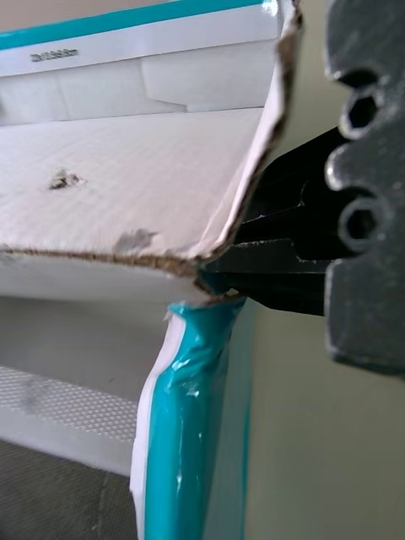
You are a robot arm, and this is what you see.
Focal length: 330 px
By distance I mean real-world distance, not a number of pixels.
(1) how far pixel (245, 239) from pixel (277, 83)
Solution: 3.6 cm.
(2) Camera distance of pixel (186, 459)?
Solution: 6.8 cm.
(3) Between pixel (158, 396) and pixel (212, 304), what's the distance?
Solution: 2.3 cm.
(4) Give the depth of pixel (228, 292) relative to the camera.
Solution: 7.2 cm.
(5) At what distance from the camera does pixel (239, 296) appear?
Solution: 7.5 cm.
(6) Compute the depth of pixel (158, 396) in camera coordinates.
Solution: 7.1 cm.
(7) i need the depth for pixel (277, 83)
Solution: 7.1 cm.
